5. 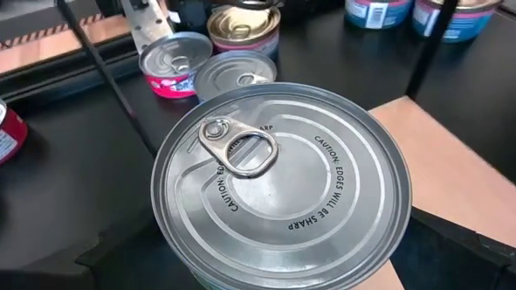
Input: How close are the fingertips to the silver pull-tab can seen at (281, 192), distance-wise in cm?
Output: roughly 2.3 cm
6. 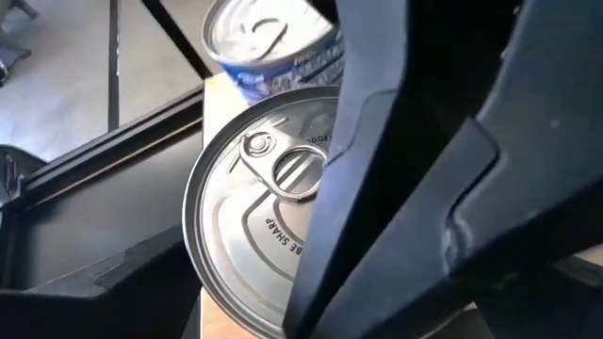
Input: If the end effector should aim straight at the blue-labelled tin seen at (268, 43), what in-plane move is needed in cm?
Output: left by 3.0 cm, up by 6.5 cm
